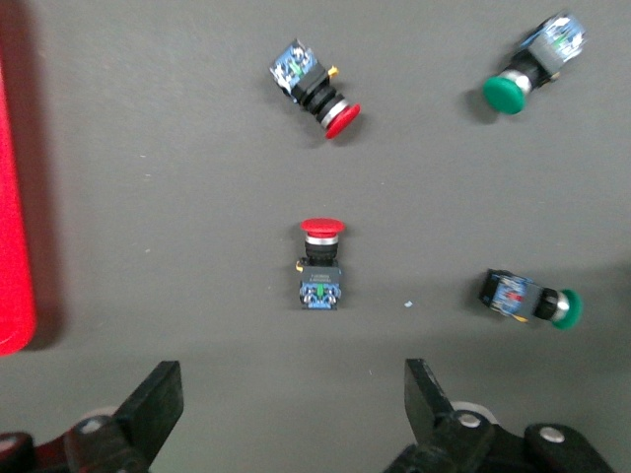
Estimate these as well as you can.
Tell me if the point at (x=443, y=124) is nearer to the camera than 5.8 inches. no
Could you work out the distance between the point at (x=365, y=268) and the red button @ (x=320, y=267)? about 2.1 inches
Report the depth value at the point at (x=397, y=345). about 15.0 inches
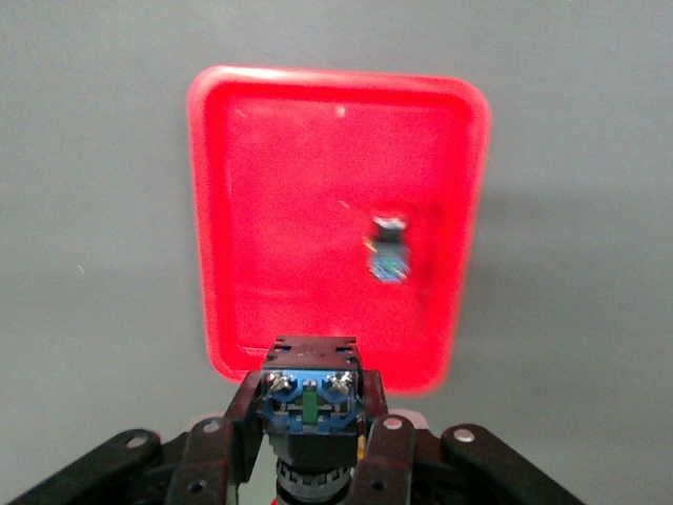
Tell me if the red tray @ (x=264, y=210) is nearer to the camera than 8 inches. no
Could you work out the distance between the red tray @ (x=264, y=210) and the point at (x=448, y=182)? about 7.4 inches
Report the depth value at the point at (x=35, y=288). about 18.4 inches
